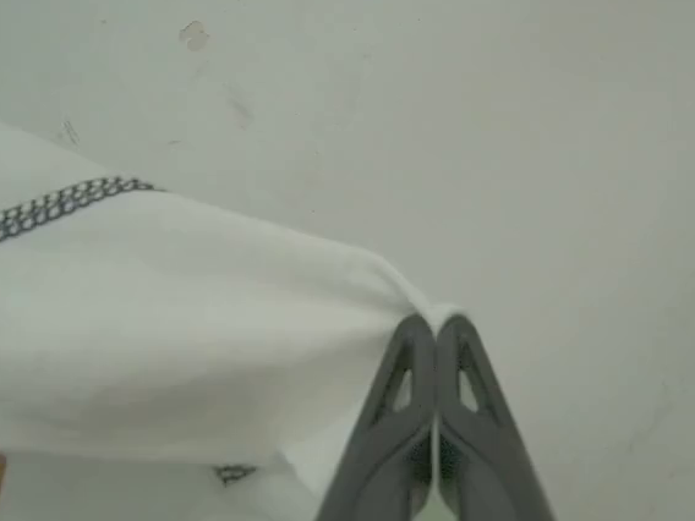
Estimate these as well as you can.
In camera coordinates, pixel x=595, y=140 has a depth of 30.9 cm.
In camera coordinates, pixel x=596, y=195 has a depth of 31.1 cm.
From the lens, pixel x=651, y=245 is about 30.7 cm away.
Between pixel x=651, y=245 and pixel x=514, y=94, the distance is 11.0 cm.
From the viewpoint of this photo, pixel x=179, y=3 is 33.6 cm away.
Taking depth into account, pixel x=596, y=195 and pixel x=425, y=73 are 11.2 cm apart.
